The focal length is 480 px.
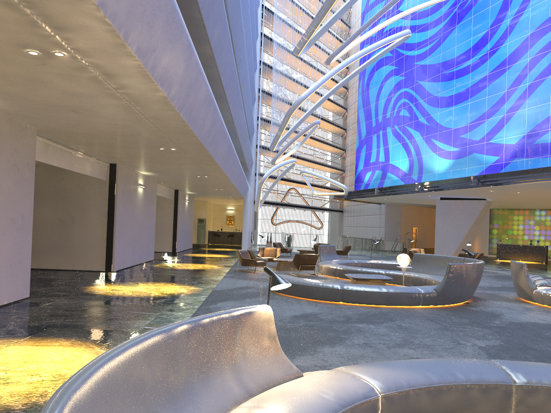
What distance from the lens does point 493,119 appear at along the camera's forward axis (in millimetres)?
26140

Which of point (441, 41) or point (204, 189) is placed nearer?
point (204, 189)

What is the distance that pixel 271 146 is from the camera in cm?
2754

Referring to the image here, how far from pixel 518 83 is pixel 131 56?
80.5 feet

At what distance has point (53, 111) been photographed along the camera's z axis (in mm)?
8121

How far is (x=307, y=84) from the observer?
51.5m

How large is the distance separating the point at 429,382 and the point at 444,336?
12.5 feet

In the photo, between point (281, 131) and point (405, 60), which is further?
point (405, 60)

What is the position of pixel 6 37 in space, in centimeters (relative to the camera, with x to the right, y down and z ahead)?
(-273, -188, 485)

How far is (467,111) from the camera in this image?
92.2 feet

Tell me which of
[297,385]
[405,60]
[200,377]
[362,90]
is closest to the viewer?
[200,377]

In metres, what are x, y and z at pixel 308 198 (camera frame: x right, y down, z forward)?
(3.64, -2.65, 52.49)

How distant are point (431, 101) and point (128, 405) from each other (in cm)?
3235

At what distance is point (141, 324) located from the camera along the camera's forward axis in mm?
7611

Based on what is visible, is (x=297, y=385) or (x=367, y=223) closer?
(x=297, y=385)

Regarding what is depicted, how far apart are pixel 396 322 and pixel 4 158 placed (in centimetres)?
764

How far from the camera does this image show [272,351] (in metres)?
3.88

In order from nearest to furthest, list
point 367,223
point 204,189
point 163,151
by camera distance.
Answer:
1. point 163,151
2. point 204,189
3. point 367,223

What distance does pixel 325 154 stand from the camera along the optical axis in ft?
183

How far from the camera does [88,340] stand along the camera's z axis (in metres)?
6.50

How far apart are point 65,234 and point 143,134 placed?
22.2 ft

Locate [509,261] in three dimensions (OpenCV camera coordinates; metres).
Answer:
(15.34, 2.51, 31.22)

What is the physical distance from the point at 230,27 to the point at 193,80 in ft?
33.2
